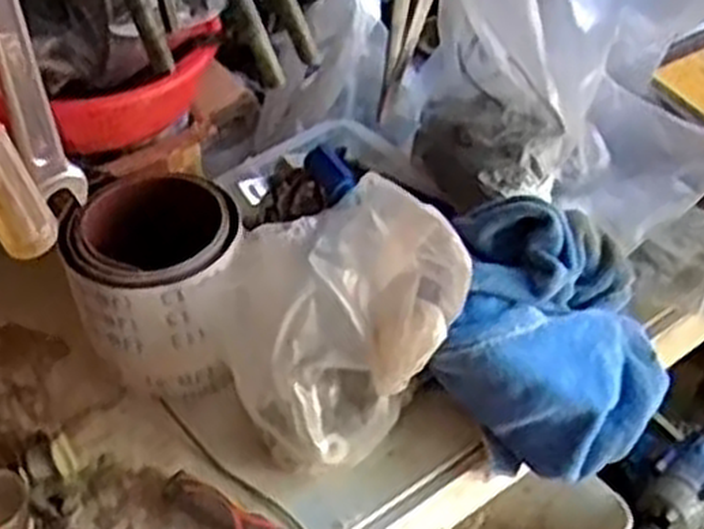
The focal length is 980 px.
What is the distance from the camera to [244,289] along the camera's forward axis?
1.784ft

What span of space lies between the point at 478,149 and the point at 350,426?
0.20 m

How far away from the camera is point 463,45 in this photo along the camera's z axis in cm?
64.2

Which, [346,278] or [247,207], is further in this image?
[247,207]

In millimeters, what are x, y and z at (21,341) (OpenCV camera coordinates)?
(-218, 51, 647)

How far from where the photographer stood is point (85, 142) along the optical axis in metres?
0.63

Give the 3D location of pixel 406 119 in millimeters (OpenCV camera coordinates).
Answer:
(41, -110, 750)

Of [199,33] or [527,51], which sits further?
[199,33]

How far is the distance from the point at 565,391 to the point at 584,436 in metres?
0.03

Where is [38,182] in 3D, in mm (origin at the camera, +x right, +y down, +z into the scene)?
(-82, -22, 257)

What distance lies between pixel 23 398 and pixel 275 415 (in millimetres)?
171

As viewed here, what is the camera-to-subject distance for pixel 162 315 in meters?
0.56

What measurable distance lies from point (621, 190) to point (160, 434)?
33.9 centimetres

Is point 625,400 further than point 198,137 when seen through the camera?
No

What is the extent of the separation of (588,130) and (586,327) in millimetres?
163

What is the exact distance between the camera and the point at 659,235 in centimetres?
65.1

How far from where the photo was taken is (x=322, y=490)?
1.829 feet

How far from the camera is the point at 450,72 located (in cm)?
66.0

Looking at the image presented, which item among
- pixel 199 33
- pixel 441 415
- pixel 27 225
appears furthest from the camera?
pixel 199 33

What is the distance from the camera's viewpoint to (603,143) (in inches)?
26.22

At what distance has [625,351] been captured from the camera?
0.58 metres

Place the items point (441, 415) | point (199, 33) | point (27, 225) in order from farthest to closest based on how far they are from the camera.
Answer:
point (199, 33), point (441, 415), point (27, 225)

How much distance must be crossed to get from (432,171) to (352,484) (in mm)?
223
